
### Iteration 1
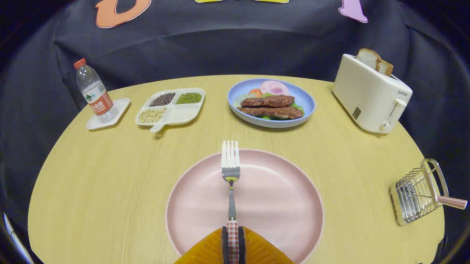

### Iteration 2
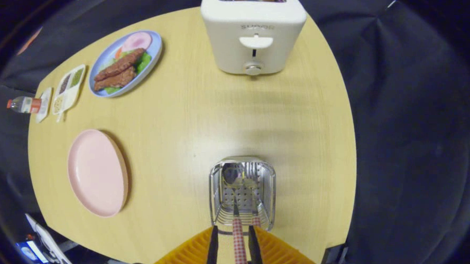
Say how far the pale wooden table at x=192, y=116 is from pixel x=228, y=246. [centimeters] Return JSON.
{"result_cm": 28.7}
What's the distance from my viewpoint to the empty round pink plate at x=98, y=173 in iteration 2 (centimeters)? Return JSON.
{"result_cm": 28.0}
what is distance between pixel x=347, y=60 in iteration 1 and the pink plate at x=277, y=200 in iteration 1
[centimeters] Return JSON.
{"result_cm": 44.0}
